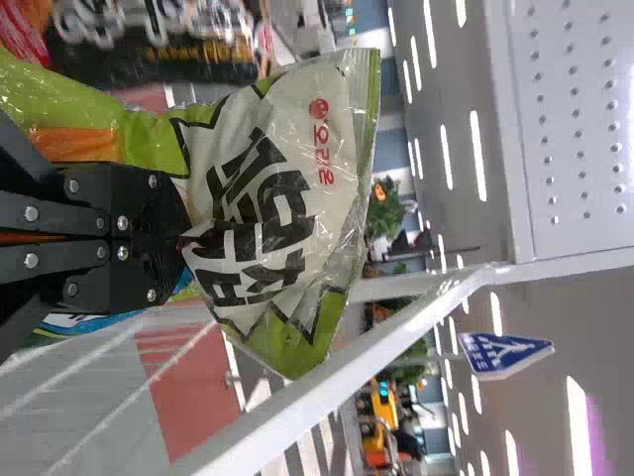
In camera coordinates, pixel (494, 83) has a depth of 11.8 in.
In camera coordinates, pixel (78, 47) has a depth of 10.6 in.
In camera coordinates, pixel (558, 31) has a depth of 11.4 in.
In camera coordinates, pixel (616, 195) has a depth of 11.9 in.
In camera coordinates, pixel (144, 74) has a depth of 11.4 in.
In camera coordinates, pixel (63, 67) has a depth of 10.8 in.
